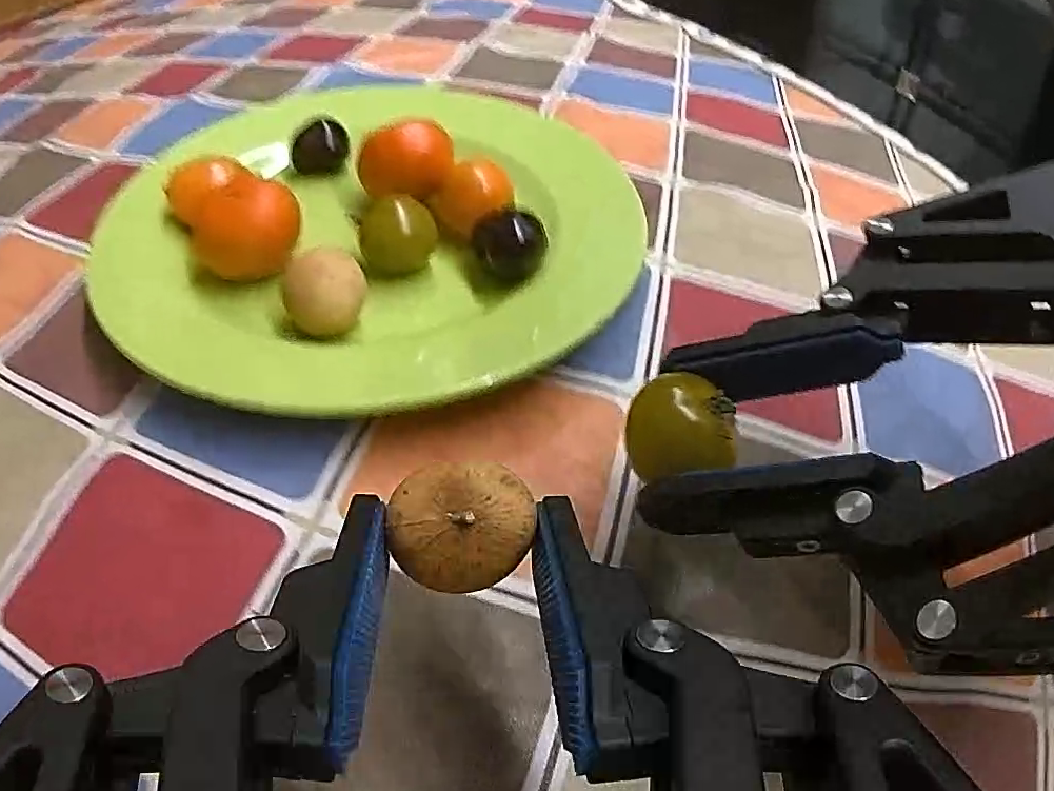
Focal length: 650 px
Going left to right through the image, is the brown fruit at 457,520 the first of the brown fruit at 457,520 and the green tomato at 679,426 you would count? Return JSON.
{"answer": "yes"}
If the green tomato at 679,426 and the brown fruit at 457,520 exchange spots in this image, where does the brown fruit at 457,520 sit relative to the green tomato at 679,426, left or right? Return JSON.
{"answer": "right"}
